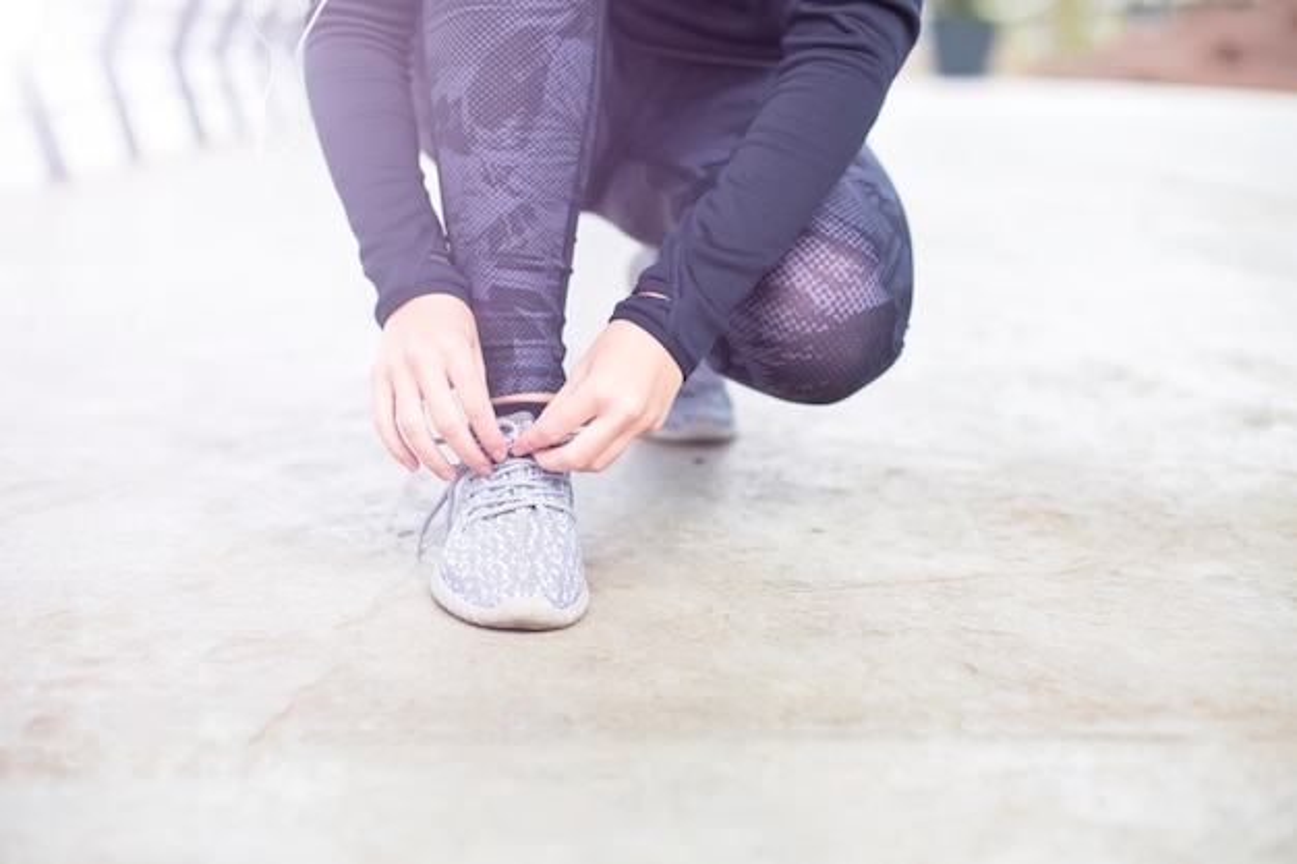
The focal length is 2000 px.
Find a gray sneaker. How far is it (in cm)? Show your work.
Pixel: (510, 545)
Opposite edges: (500, 421), (519, 628)
Apparent span = √((519 - 500)² + (628 - 421)²) = 208 px
Real span ≈ 13.2 cm
Distance = focal length × real span / apparent span = 2000 × 13.2 / 208 = 126.9 cm
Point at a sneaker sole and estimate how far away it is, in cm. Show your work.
Pixel: (510, 610)
Opposite edges: (434, 597), (581, 616)
Apparent span = √((581 - 434)² + (616 - 597)²) = 148 px
Real span ≈ 9.2 cm
Distance = focal length × real span / apparent span = 2000 × 9.2 / 148 = 124.3 cm
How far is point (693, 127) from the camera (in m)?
1.475
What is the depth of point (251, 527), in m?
1.426
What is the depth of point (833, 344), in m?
1.347
